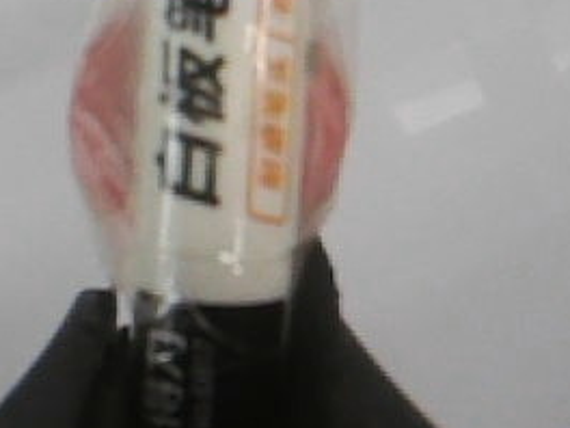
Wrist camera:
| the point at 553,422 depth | 399 mm |
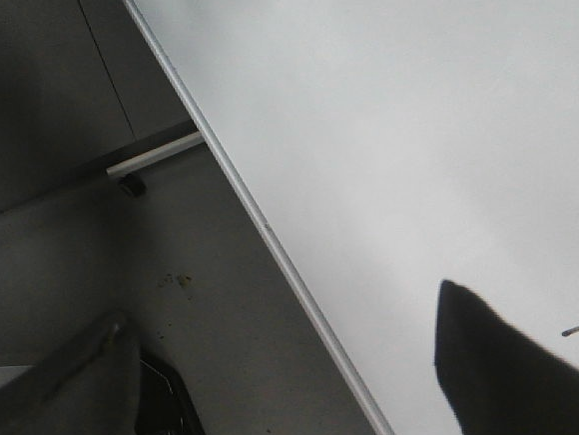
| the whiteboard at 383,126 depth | 381 mm |
